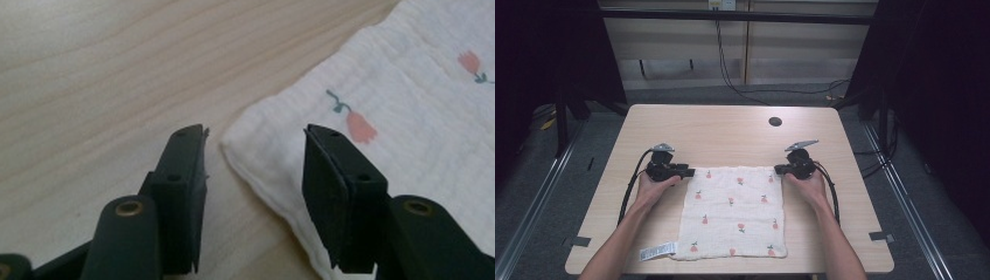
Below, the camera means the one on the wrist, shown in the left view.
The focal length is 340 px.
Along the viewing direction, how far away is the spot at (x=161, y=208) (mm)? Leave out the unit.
71
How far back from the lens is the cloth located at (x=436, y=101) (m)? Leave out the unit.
0.17
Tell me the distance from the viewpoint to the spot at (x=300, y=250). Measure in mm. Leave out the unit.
111
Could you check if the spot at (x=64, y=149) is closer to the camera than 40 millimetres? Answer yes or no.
No.
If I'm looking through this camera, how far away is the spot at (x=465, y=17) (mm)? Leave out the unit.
226
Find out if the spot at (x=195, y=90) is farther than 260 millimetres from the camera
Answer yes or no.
No.
